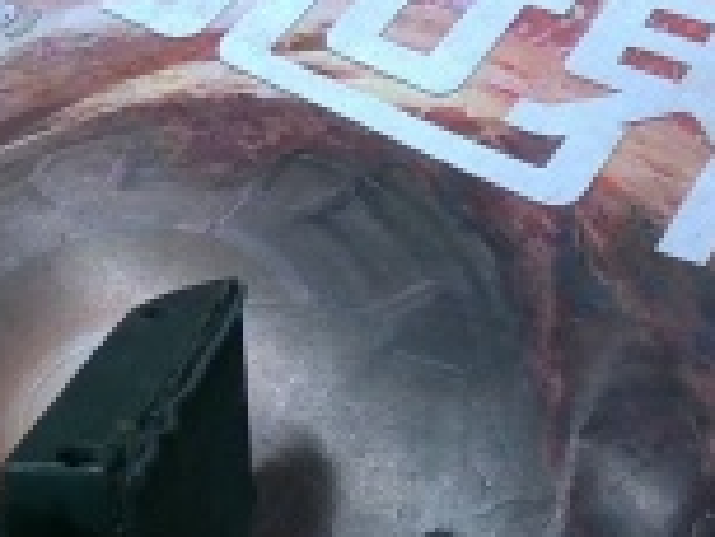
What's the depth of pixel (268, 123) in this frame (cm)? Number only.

13.6

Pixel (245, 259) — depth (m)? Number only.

0.124

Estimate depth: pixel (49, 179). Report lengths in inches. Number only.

5.4

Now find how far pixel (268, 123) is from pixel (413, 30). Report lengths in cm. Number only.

2.5

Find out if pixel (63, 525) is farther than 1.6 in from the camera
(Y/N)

Y

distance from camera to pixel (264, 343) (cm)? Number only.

11.7

